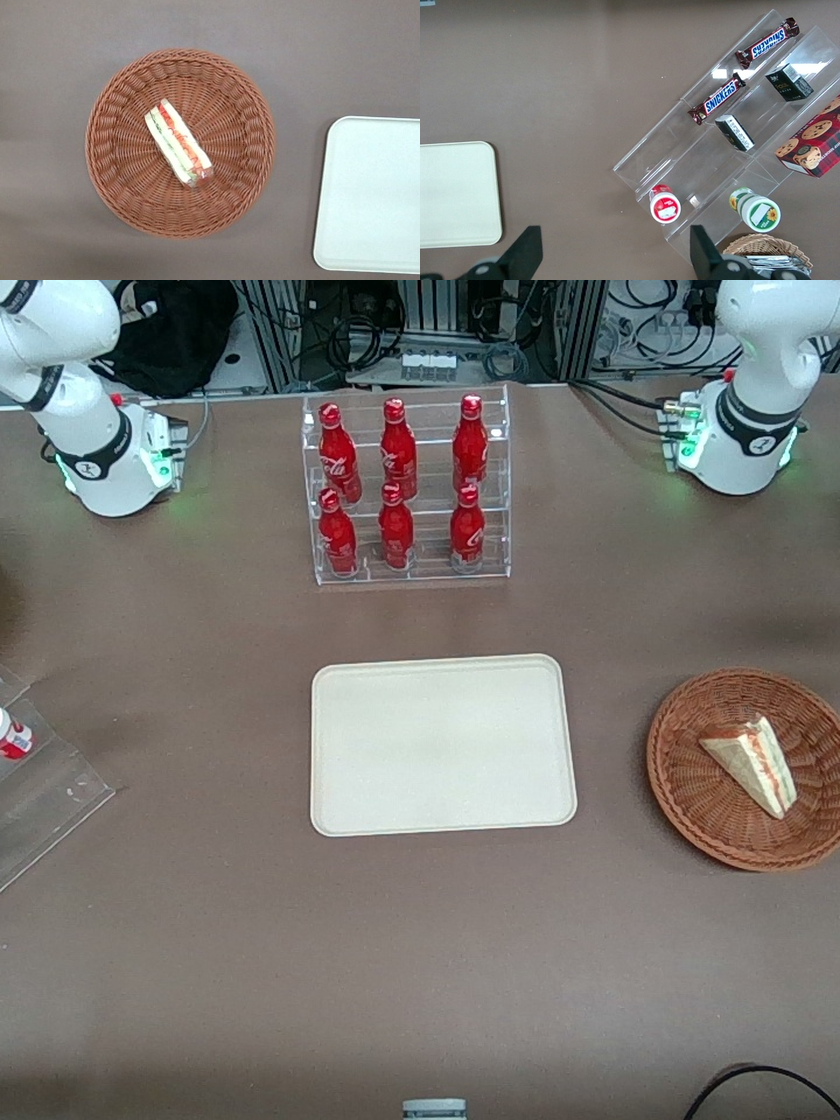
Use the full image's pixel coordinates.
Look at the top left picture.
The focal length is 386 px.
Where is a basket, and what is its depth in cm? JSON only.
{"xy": [125, 187], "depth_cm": 65.0}
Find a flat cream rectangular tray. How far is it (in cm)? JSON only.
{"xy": [399, 197], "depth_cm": 64.9}
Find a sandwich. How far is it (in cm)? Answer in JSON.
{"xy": [179, 144], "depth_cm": 55.0}
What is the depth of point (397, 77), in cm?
61.4
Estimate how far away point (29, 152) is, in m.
0.665
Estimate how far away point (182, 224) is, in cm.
63.8
